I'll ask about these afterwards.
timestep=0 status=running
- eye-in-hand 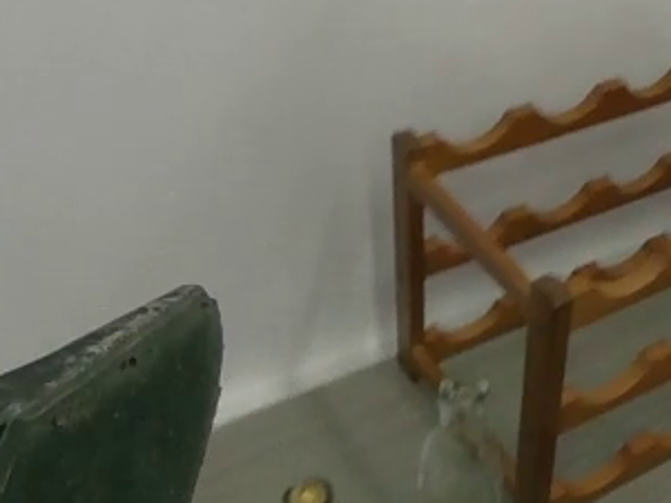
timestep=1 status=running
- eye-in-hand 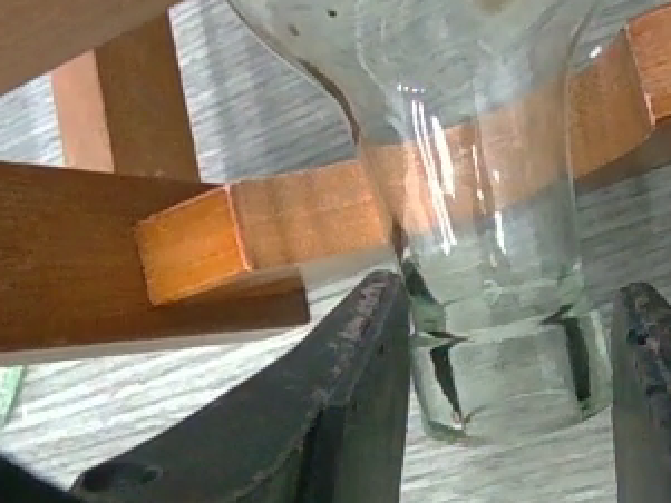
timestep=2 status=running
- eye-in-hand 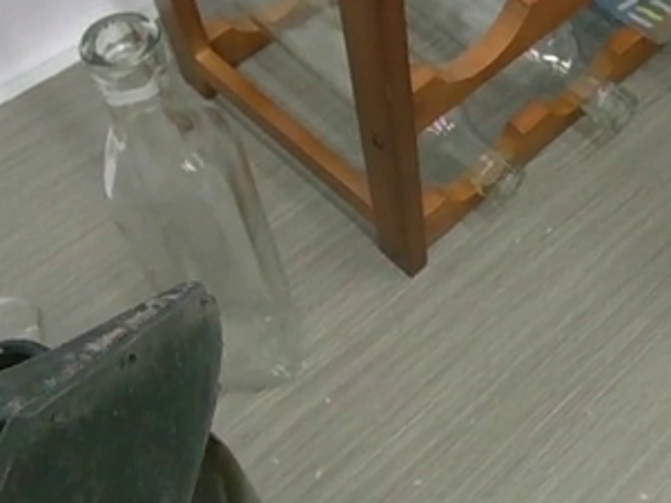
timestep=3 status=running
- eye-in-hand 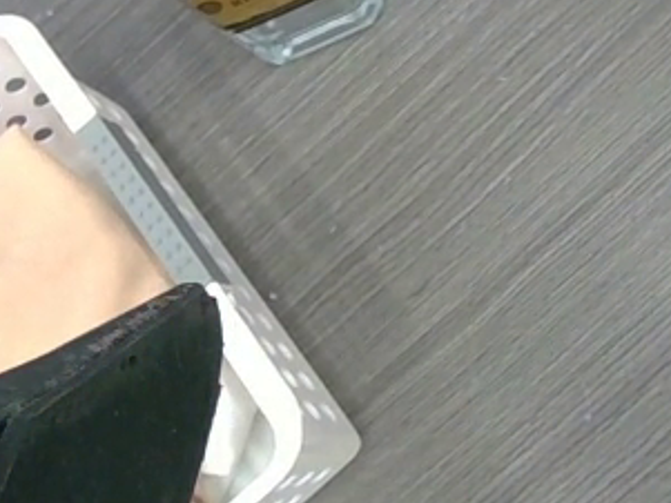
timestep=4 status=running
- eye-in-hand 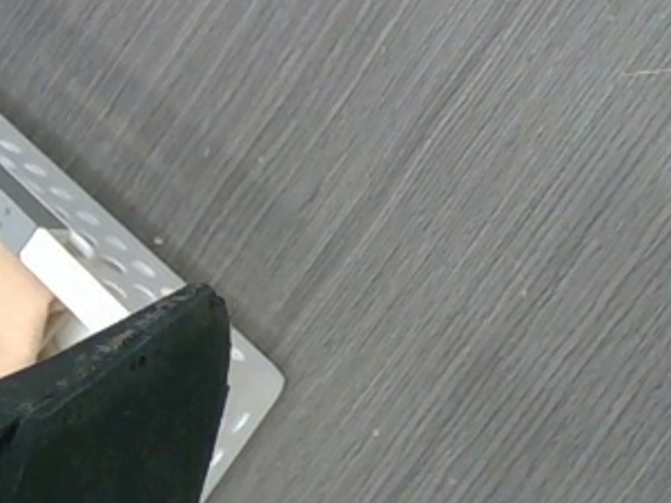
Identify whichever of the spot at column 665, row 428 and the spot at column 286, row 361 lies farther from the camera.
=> the spot at column 286, row 361
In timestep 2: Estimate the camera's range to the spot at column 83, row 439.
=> about 11.1 cm
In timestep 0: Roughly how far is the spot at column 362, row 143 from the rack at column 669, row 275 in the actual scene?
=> about 29.4 cm
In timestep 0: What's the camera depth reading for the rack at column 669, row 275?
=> about 66.5 cm
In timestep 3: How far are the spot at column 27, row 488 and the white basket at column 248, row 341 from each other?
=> about 21.6 cm
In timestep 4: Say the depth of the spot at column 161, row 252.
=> about 36.6 cm
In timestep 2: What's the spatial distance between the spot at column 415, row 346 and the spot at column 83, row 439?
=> about 46.8 cm
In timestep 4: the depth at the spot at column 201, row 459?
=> about 14.4 cm
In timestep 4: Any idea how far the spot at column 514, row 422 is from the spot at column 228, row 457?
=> about 9.7 cm
